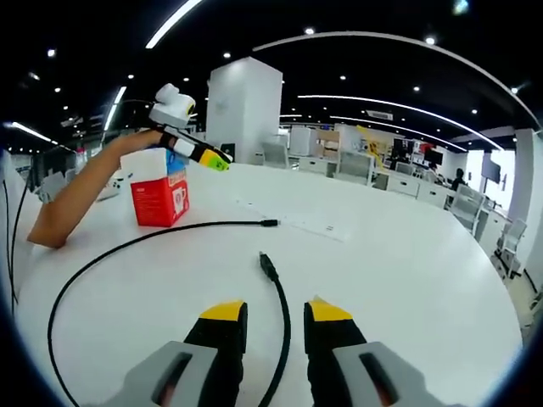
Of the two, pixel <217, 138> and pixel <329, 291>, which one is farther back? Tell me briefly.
Probably pixel <217, 138>.
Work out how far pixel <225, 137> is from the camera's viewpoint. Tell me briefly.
About 115.0 inches.
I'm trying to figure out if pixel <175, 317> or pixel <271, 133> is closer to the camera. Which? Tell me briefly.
Going with pixel <175, 317>.
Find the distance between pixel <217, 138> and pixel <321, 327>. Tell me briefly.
Approximately 136.5 inches.
